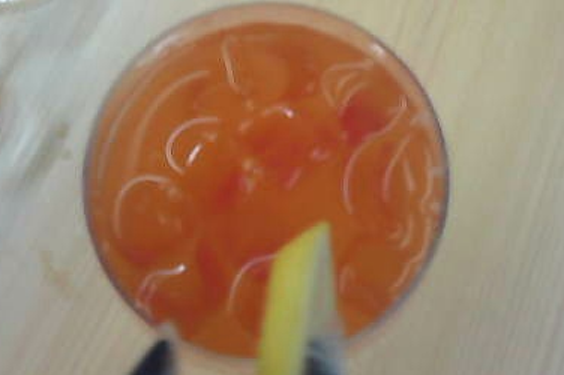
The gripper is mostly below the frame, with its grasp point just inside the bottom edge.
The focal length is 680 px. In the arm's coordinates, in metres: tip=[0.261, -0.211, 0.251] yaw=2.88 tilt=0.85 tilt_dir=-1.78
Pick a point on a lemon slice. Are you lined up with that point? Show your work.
Lemon slice: at (284, 353)
Where the gripper would land if lowered straight down: (261, 361)
Error right in the picture ≈ 0.008 m
Error up in the picture ≈ 0.002 m
Picture right, in the arm's axes = (cos(yaw), sin(yaw)) = (cos(2.88), sin(2.88)) = (-0.966, 0.259)
Picture up, in the arm's axes = (-sin(yaw), cos(yaw)) = (-0.259, -0.966)
Move = error right × picture right + error up × picture up = 0.008 × (-0.966, 0.259) + 0.002 × (-0.259, -0.966) = (-0.008, 0.000) m
New position = tip + move = (0.261, -0.211) + (-0.008, 0.000) = (0.253, -0.211) m
Distance to move = √((-0.008)² + 0.000²) = 0.008 m
Lined up (within 0.02 m)? 0.008 < 0.02, so yes
